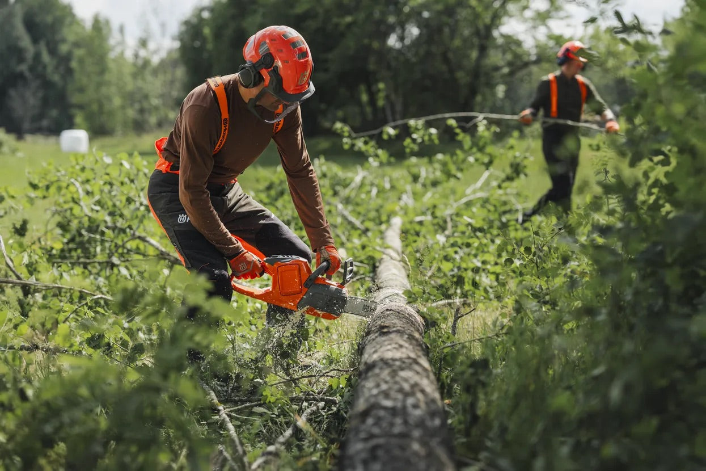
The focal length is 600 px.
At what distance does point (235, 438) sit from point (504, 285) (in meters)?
1.59

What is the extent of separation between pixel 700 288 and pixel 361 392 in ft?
3.69

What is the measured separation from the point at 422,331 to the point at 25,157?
18.6 metres

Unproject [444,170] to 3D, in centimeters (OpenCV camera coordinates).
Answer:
(96, -68, 624)

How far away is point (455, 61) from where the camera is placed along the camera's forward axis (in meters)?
22.2

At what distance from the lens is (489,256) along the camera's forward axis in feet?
14.4

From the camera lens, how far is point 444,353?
8.42ft

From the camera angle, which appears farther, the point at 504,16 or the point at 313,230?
the point at 504,16

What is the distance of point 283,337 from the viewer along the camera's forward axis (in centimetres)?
308

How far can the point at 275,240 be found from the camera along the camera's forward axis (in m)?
3.60

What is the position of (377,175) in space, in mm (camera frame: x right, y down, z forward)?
(306, -750, 7484)

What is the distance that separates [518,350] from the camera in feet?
6.82

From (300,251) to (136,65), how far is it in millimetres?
52573

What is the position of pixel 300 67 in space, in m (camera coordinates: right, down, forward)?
(-0.26, -0.83, 2.96)

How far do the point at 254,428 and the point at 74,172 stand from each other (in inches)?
147

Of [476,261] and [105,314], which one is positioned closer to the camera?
[105,314]

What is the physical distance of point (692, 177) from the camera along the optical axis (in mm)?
1632

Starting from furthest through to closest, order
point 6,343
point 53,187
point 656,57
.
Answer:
point 53,187 > point 6,343 > point 656,57

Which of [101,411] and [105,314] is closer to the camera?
[101,411]

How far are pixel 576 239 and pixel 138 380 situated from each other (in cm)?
179

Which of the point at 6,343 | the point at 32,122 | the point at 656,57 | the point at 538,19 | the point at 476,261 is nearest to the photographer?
the point at 656,57

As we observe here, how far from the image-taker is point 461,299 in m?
3.47

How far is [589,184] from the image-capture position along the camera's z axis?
80.4 inches
